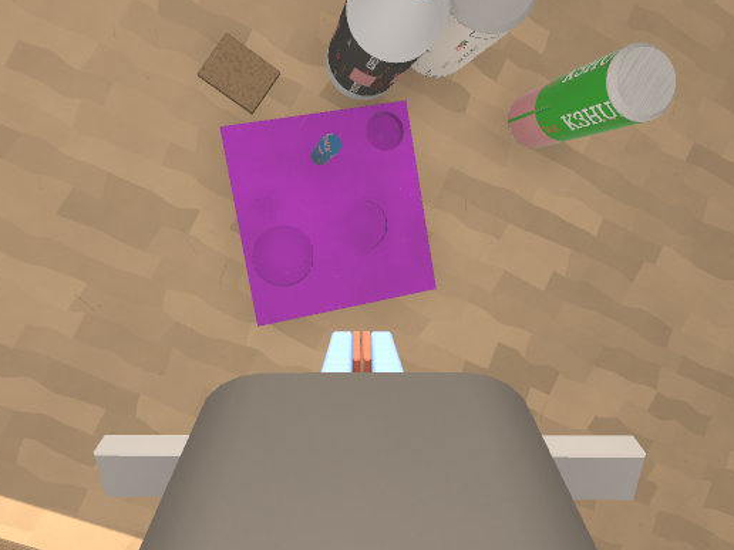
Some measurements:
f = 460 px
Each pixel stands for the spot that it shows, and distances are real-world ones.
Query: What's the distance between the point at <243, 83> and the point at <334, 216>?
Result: 0.135 m
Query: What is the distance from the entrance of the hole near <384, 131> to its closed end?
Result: 0.011 m
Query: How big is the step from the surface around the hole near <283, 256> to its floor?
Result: 0.006 m
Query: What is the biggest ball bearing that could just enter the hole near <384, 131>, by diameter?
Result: 0.034 m
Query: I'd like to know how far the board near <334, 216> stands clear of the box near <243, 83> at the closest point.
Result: 0.009 m
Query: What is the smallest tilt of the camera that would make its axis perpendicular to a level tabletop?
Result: 15 degrees
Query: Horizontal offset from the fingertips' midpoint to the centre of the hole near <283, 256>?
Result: 0.017 m
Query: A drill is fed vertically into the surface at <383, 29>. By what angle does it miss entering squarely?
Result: 60 degrees
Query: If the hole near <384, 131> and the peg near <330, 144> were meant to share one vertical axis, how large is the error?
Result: 0.061 m
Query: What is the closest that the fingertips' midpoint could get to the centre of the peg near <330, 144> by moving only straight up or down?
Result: 0.093 m
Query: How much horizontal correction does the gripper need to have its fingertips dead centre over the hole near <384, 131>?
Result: 0.136 m
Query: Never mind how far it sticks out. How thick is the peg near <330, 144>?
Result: 0.016 m
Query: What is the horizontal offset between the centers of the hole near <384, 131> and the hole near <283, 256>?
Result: 0.140 m
